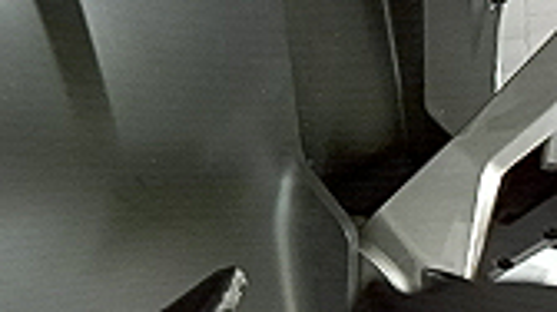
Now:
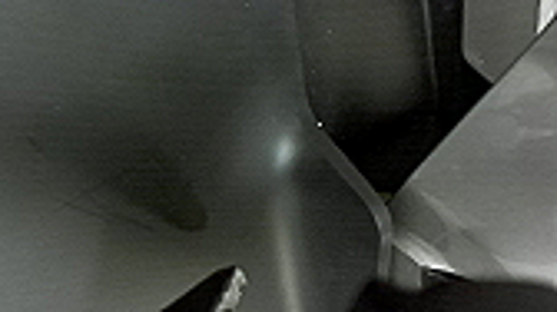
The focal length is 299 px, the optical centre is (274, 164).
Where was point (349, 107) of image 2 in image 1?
[335, 148]
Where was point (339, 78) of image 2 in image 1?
[327, 126]
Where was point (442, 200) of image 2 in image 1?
[392, 221]
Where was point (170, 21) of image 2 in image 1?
[217, 106]
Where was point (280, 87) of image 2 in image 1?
[283, 141]
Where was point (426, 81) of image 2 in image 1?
[398, 125]
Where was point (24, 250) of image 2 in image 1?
[129, 244]
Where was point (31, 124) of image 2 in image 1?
[140, 170]
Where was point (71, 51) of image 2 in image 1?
[163, 128]
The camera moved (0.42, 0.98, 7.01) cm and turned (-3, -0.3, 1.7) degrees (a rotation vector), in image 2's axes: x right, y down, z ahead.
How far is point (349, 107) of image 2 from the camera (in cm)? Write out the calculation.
In image 1: (335, 148)
Lens distortion: small
With the camera's turn undone = (335, 148) rotated by (3, 0.3, -1.7) degrees = (336, 130)
Shift in y = 130 − 107 = 23 px
Pixels from centre = 130 − 164 = -34 px
Depth = (focal length × move down − pixels from centre × move ahead) / shift = (299 × 0.98 − (-34) × 7.01) / 23 = (293.02 − (-238.34)) / 23 = 531.36 / 23 = 23.1 cm
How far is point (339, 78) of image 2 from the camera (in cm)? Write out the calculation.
In image 1: (327, 126)
Lens distortion: small
With the camera's turn undone = (327, 126) rotated by (3, 0.3, -1.7) degrees = (328, 108)
Shift in y = 108 − 78 = 30 px
Pixels from centre = 108 − 164 = -56 px
Depth = (focal length × move down − pixels from centre × move ahead) / shift = (299 × 0.98 − (-56) × 7.01) / 30 = (293.02 − (-392.56)) / 30 = 685.58 / 30 = 22.9 cm
